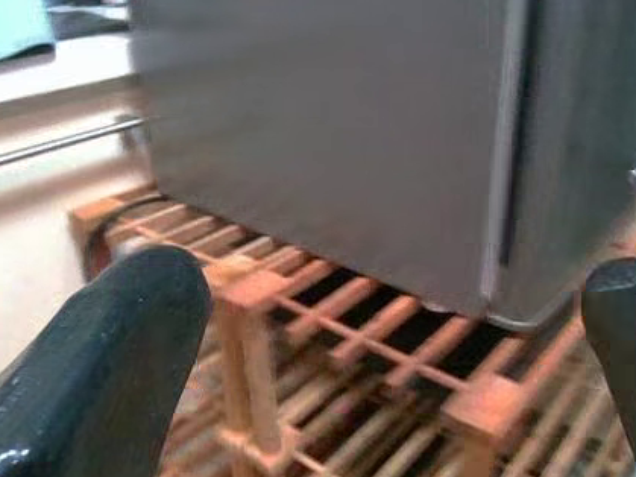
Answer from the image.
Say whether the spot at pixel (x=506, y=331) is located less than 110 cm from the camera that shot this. Yes.
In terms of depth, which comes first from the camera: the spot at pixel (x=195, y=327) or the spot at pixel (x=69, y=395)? The spot at pixel (x=69, y=395).
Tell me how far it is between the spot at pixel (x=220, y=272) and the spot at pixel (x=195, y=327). Around 42.4 cm, point to point.
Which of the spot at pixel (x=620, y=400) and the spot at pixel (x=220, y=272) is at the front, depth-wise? That's the spot at pixel (x=620, y=400).
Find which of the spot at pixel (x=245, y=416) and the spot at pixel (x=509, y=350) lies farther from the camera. It would be the spot at pixel (x=245, y=416).
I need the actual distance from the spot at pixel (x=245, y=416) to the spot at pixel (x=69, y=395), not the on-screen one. That's roughly 48.4 cm.
